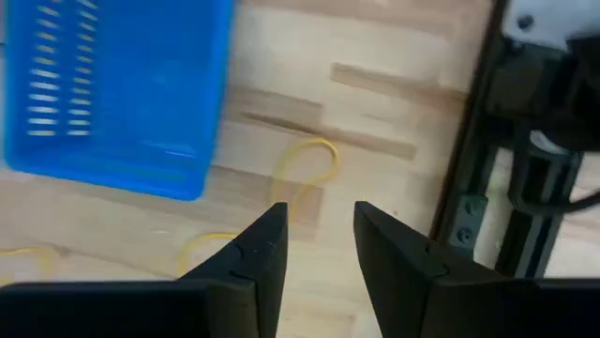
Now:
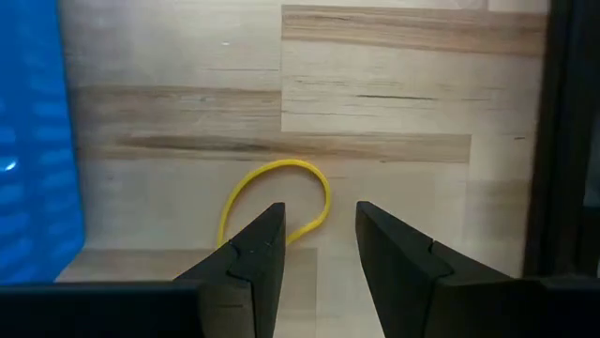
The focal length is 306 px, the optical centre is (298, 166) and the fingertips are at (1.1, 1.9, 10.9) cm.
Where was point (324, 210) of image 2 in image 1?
[332, 169]
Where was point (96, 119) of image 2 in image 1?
[230, 100]
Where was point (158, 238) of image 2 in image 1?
[249, 168]
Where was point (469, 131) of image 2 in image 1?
[415, 145]
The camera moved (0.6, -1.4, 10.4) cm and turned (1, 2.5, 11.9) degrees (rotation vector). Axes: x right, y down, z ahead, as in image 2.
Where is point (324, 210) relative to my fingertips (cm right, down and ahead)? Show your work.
Same point in image 1: (332, 169)
Lens distortion: small
Corrected for the turn = (332, 169) rotated by (-1, -2.5, -11.9) degrees = (319, 169)
Parallax in y = 169 − 210 = -41 px
Pixels from centre = 169 − 166 = 3 px
Depth = (focal length × move down − pixels from centre × move ahead) / parallax = (306 × (-1.4) − 3 × 10.4) / (-41) = (-428.4 − 31.2) / (-41) = -459.6 / (-41) = 11.2 cm
Right of the camera = (x − centre x) × depth / focal length = (324 − 298) × 11.2 / 306 = 1.0 cm
Down from the camera = (y − centre y) × depth / focal length = (210 − 166) × 11.2 / 306 = 1.6 cm
Offset = (right, down, depth) − fingertips = (1.0, 1.6, 11.2) − (1.1, 1.9, 10.9) = (-0.1, -0.3, 0.3) cm
Is that point where the fingertips would close? yes
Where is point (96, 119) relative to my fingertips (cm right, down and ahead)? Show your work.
Same point in image 1: (230, 100)
Lens distortion: small
Corrected for the turn = (230, 100) rotated by (-1, -2.5, -11.9) degrees = (204, 122)
Parallax in x = 204 − 96 = 108 px
Pixels from centre = 204 − 298 = -94 px
Depth = (focal length × move right − pixels from centre × move ahead) / parallax = (306 × 0.6 − (-94) × 10.4) / 108 = (183.6 − (-977.6)) / 108 = 1161.2 / 108 = 10.8 cm
Right of the camera = (x − centre x) × depth / focal length = (96 − 298) × 10.8 / 306 = -7.1 cm
Down from the camera = (y − centre y) × depth / focal length = (119 − 166) × 10.8 / 306 = -1.7 cm
Offset = (right, down, depth) − fingertips = (-7.1, -1.7, 10.8) − (1.1, 1.9, 10.9) = (-8.2, -3.6, -0.1) cm
Is that point where the fingertips would close? no
